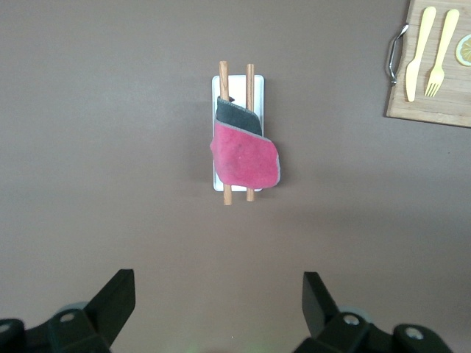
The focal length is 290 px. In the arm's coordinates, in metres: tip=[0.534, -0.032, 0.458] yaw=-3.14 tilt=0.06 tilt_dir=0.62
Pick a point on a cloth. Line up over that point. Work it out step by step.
Cloth: pixel (245, 155)
Spot straight below the gripper: (244, 181)
Gap right in the picture ≈ 0.007 m
Gap up in the picture ≈ 0.062 m
Picture right, in the arm's axes = (cos(yaw), sin(yaw)) = (cos(-3.14), sin(-3.14)) = (-1.000, -0.002)
Picture up, in the arm's axes = (-sin(yaw), cos(yaw)) = (0.002, -1.000)
Move = gap right × picture right + gap up × picture up = 0.007 × (-1.000, -0.002) + 0.062 × (0.002, -1.000) = (-0.007, -0.062) m
New position = tip + move = (0.534, -0.032) + (-0.007, -0.062) = (0.527, -0.094) m
Distance to move = √((-0.007)² + (-0.062)²) = 0.062 m
Lined up before moving (within 0.02 m)? 0.062 ≥ 0.02, so no
